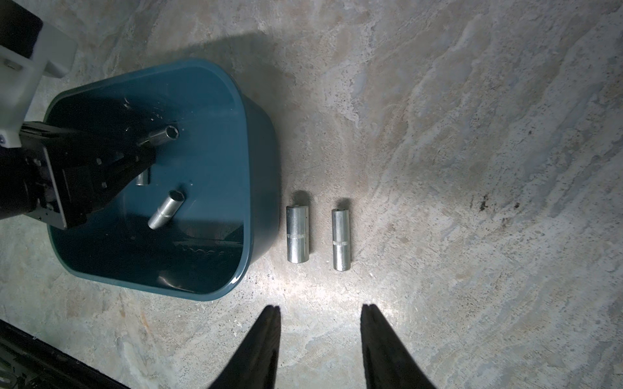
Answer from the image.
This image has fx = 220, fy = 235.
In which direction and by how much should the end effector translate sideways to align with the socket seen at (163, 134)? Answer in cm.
I'd say 16.3 cm to the left.
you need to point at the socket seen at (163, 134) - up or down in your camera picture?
Camera frame says up.
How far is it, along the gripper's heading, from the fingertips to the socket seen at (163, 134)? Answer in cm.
16.7 cm or so.
